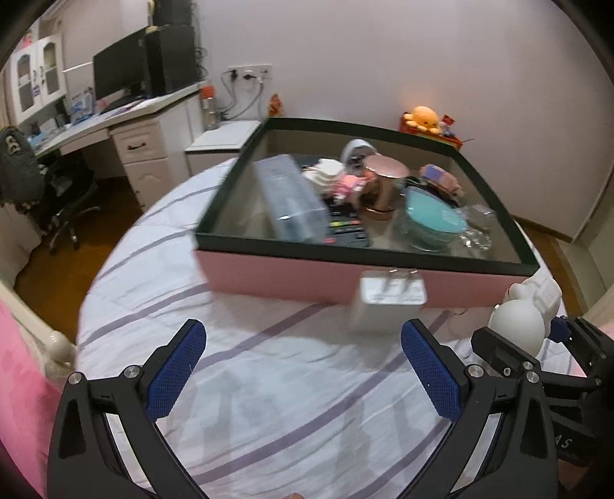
### Report the depth value at the spot at pixel (319, 307).
roughly 16.8 centimetres

### whats closer to the camera the spot at pixel (278, 332) or the spot at pixel (180, 192)
the spot at pixel (278, 332)

### The spot at pixel (354, 60) and the spot at pixel (319, 193): distance?
roughly 119.0 centimetres

### Order the spot at pixel (164, 267) and the spot at pixel (354, 60) by distance to the camera: which is closest?
the spot at pixel (164, 267)

### How far away does the spot at pixel (319, 193) sit from the point where this was shot?
roughly 20.9 centimetres

### Find the depth of the spot at pixel (284, 410).
roughly 11.8 centimetres

### Based on this photo, what's the distance between the spot at pixel (284, 410) and the spot at pixel (180, 192)?
roughly 25.7 centimetres

